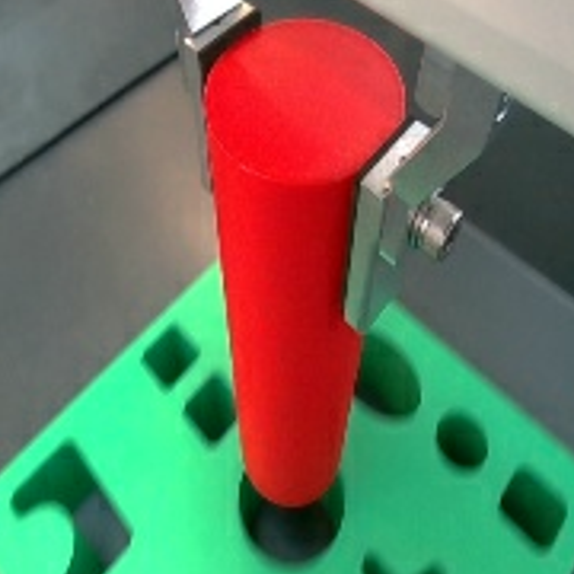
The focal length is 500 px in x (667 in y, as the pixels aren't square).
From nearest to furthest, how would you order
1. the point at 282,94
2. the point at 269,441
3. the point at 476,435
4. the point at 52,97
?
the point at 282,94
the point at 269,441
the point at 476,435
the point at 52,97

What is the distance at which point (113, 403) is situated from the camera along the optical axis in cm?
26.9

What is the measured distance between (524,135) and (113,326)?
304 mm

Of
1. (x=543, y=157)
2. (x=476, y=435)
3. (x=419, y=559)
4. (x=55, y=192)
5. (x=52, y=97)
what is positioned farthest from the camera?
(x=52, y=97)

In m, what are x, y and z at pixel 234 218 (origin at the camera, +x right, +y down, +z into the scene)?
(-0.013, -0.013, 0.125)

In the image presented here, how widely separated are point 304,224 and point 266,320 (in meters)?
0.032

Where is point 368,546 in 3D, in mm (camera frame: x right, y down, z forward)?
(38, 91, 229)

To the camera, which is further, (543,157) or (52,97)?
(52,97)

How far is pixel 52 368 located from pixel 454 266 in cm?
29.9

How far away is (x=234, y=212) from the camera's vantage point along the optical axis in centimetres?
12.4

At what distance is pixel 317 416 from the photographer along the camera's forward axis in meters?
0.177

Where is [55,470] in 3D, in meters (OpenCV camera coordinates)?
(-0.126, 0.075, 0.261)

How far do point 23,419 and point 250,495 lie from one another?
0.167 m

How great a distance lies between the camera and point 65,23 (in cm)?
47.7

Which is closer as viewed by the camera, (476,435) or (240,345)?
(240,345)

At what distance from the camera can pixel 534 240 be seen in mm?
367

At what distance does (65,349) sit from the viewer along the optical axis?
0.351 m

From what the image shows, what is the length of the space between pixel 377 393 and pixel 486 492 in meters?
0.091

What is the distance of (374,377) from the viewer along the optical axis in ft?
1.038

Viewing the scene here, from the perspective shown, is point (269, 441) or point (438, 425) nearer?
point (269, 441)

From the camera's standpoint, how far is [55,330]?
359 millimetres

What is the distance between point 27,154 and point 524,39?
47.4 centimetres

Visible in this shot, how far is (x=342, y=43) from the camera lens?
13.5 centimetres
